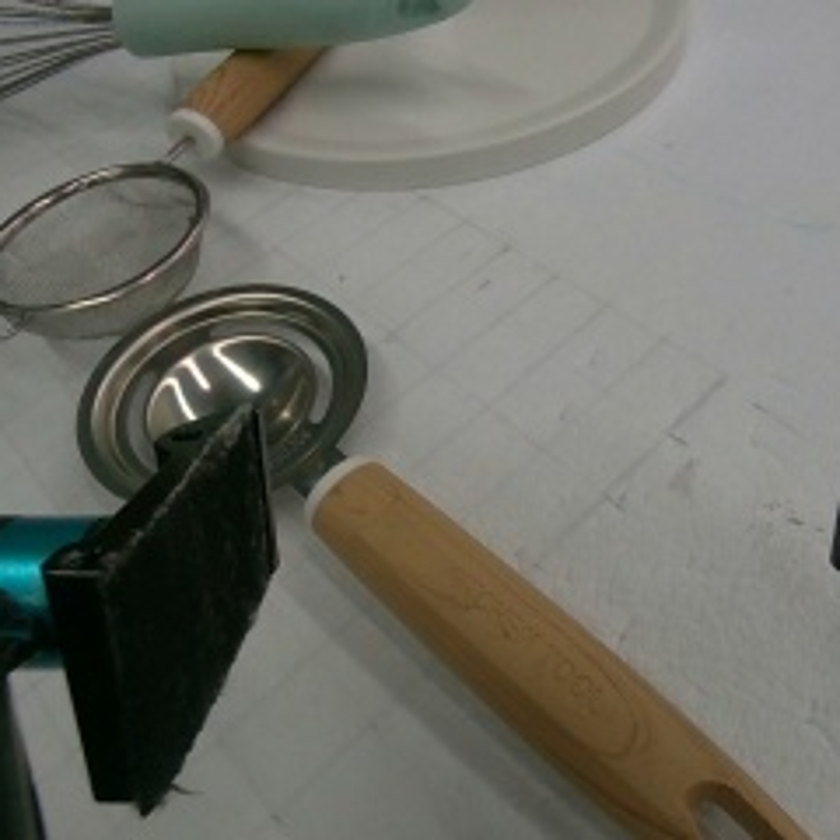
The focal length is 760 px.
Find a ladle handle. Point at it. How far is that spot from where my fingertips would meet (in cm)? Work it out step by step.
Where the fingertips would meet: at (536, 462), depth: about 11.2 cm
Ladle handle: at (530, 659), depth: about 13.8 cm
Forward = object depth - fingertip depth = 13.8 - 11.2 = 2.6 cm
Right of the fingertips: about 0.1 cm
Down from the fingertips: about 3.7 cm
Total distance = sqrt(forward^2 + right^2 + down^2) = sqrt(2.6^2 + 0.1^2 + 3.7^2) = 4.5 cm
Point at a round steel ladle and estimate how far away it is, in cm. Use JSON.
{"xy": [603, 726], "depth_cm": 13.0}
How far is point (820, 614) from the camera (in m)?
0.155
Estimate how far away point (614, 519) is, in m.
0.173
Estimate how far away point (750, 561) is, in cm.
16.3
